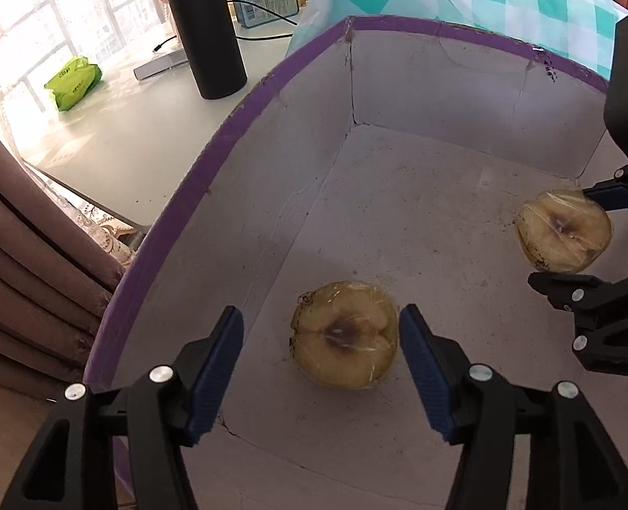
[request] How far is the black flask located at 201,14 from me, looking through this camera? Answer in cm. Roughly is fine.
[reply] about 25 cm
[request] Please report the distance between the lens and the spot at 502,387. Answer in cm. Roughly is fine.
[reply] about 6 cm
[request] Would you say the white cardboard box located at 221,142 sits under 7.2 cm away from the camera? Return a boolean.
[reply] false
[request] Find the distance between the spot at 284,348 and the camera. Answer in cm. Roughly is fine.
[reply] about 20 cm
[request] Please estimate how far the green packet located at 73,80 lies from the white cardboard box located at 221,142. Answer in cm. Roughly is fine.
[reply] about 64 cm
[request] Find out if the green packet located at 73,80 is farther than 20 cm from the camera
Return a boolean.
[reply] true
